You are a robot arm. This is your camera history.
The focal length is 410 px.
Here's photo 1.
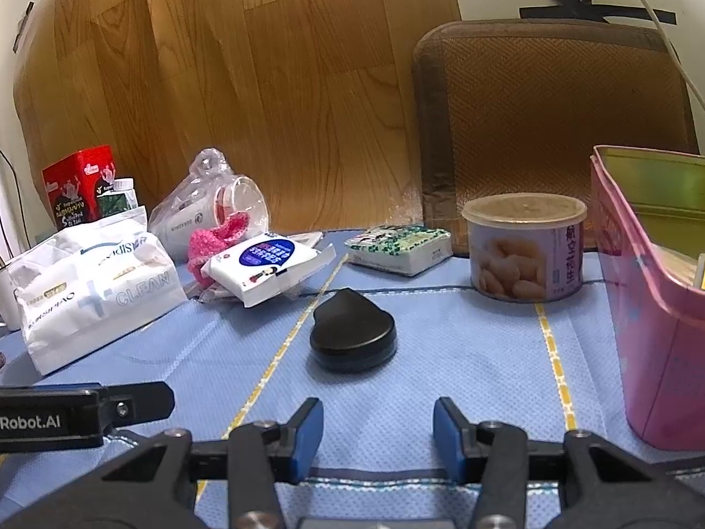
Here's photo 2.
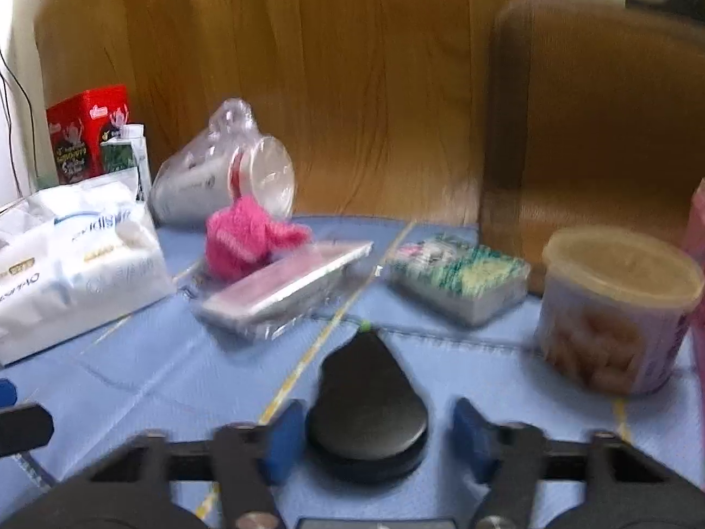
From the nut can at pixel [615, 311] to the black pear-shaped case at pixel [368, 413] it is 11.4 centimetres.
